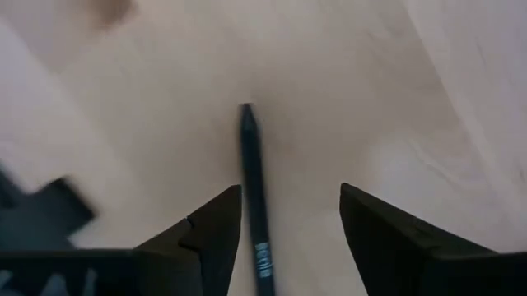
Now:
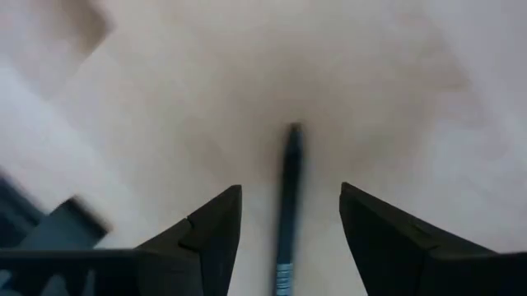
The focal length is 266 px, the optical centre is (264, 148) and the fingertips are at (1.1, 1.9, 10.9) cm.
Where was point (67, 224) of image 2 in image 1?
[56, 204]
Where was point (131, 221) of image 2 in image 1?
[118, 206]
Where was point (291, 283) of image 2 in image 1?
[270, 263]
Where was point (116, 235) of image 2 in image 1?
[104, 219]
